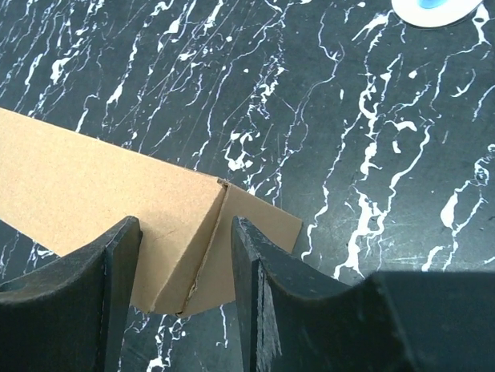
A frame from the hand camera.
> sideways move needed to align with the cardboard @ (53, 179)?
About 2.8 inches to the left.
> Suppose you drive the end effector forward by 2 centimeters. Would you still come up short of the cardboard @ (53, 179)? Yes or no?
Yes
